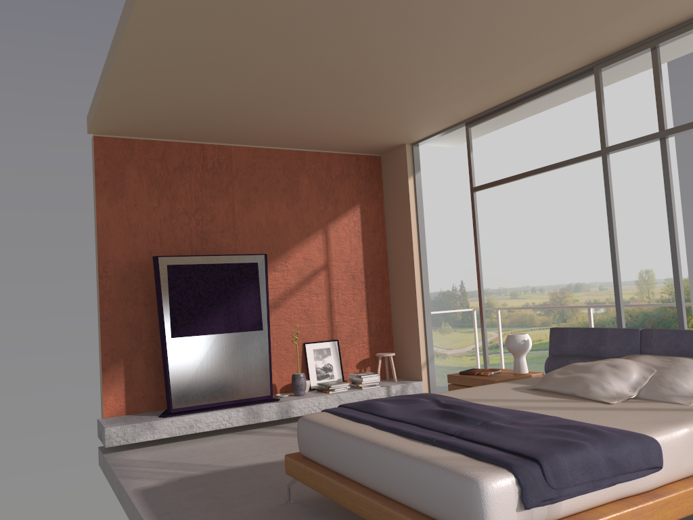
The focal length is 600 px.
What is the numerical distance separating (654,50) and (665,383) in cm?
260

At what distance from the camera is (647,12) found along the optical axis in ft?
13.7

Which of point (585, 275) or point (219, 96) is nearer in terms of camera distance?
point (219, 96)

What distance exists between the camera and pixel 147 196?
6.39 meters

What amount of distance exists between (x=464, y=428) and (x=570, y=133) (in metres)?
22.5

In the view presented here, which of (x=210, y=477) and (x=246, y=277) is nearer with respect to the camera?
(x=210, y=477)

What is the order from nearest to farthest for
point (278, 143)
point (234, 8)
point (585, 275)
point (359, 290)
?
point (234, 8), point (278, 143), point (359, 290), point (585, 275)

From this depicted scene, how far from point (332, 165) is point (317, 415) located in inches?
167

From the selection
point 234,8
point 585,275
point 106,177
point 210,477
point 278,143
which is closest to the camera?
point 234,8

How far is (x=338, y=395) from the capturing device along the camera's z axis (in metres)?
6.62

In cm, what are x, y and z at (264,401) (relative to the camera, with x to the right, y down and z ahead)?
(-86, 149, 631)

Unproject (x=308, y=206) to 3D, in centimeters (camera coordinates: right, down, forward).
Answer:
(-46, -65, 730)

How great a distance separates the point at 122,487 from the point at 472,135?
5.25 m

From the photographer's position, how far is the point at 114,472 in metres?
4.96

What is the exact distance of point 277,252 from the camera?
7.05m

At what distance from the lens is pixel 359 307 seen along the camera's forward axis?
751cm

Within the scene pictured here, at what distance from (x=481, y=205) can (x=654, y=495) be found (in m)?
21.6

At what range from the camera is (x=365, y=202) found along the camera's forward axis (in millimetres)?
7688

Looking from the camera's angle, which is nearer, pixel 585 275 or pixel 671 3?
pixel 671 3

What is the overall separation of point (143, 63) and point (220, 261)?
7.70 feet

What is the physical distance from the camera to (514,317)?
918 inches

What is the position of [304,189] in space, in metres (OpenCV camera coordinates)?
(-0.51, -0.86, 7.29)

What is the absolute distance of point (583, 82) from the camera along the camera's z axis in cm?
554
